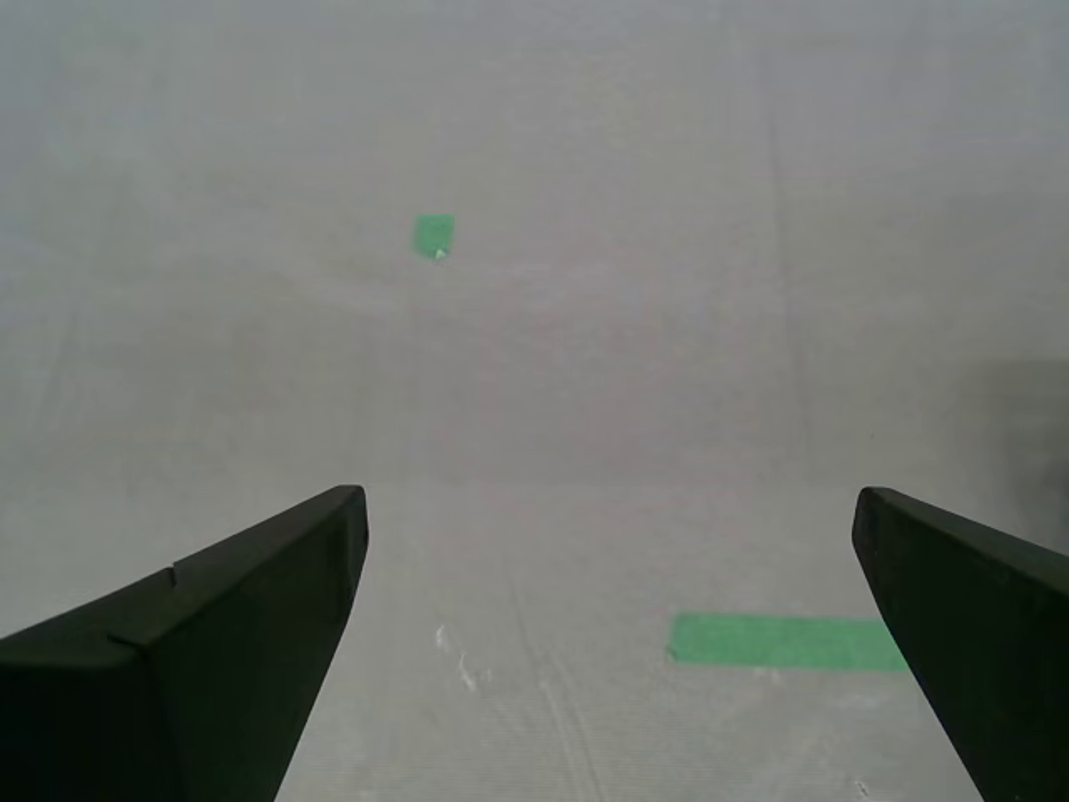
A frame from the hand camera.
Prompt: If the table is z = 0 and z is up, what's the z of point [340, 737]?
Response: 0.0 centimeters.

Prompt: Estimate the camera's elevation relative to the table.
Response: 26.9 centimeters.

